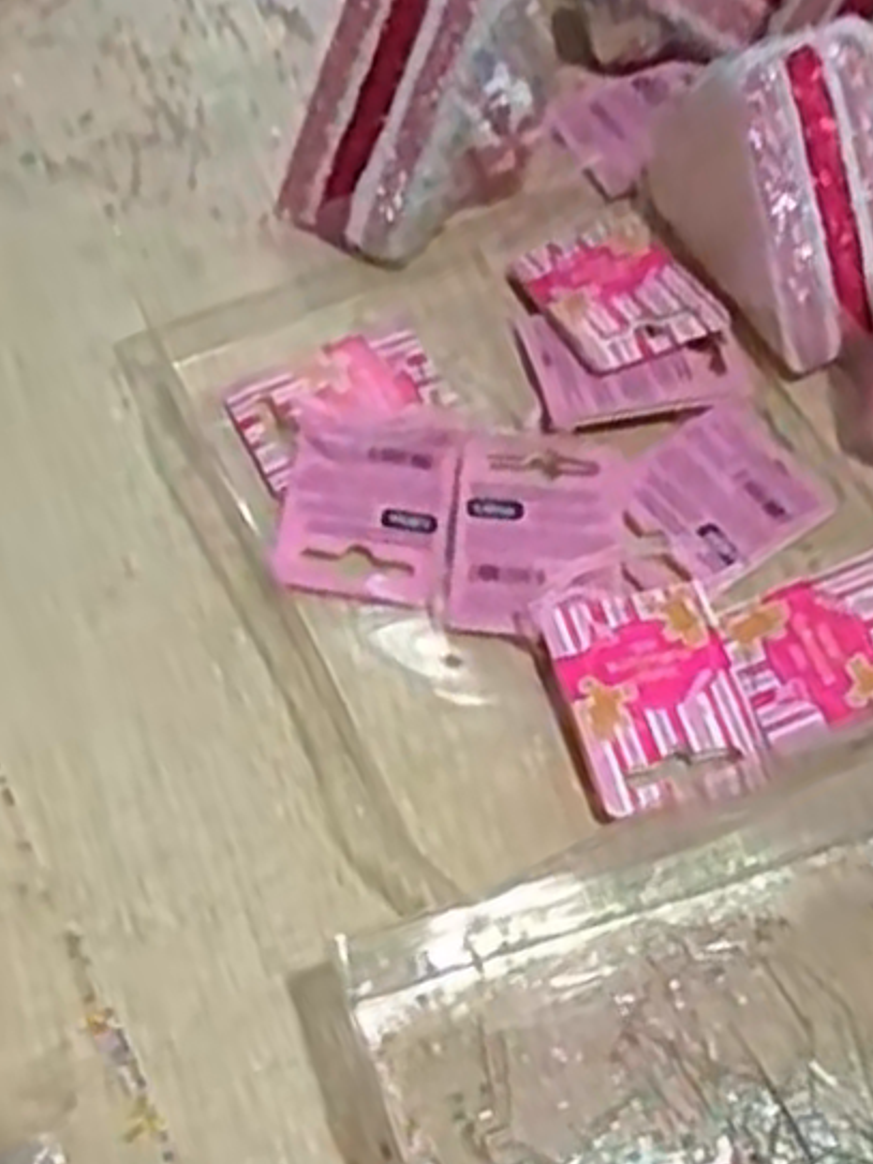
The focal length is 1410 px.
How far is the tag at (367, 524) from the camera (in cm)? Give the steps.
Edge pixels: (405, 411), (405, 611)
Real size: about 5.5 cm
Size in the image = 611 - 411 = 200 px
Distance = focal length * real size / size in the image = 1410 * 5.5 / 200 = 38.8 cm
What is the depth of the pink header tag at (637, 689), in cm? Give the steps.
Edge pixels: (603, 591), (675, 809)
Real size: about 5.8 cm
Size in the image = sqrt((675 - 603)^2 + (809 - 591)^2) = 230 px
Distance = focal length * real size / size in the image = 1410 * 5.8 / 230 = 35.6 cm
